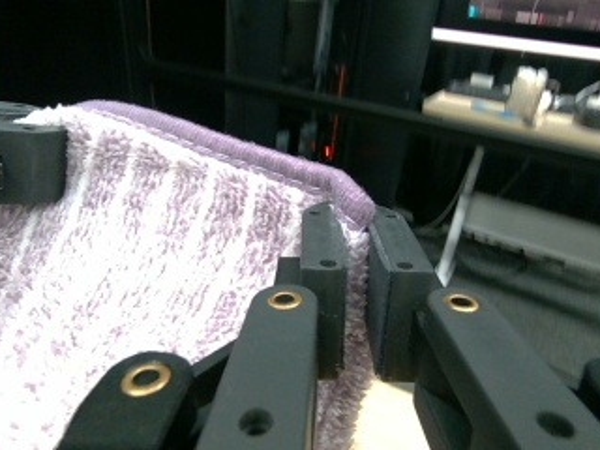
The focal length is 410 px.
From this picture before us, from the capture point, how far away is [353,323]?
9.5 centimetres

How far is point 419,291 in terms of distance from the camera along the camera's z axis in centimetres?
7.9

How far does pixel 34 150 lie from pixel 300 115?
1.801m

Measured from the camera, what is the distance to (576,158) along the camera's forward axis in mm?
770

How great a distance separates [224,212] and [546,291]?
5.895ft

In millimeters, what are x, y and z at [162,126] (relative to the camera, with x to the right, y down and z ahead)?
(-43, -31, 129)

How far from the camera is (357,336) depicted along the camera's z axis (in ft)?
0.307

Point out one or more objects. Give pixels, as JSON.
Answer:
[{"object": "purple hem", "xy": [351, 272]}]

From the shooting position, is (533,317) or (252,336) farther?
(533,317)

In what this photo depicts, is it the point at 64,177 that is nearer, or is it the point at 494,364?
the point at 494,364

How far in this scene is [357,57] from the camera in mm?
1855

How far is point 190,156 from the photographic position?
0.122 metres

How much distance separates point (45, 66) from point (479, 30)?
4.246ft

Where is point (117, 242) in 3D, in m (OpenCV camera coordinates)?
(-0.051, 0.005, 0.116)

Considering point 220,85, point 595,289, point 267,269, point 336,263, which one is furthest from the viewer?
point 595,289

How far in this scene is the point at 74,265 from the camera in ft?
0.370

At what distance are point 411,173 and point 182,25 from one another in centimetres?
116.3

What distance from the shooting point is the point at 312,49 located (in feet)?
5.860
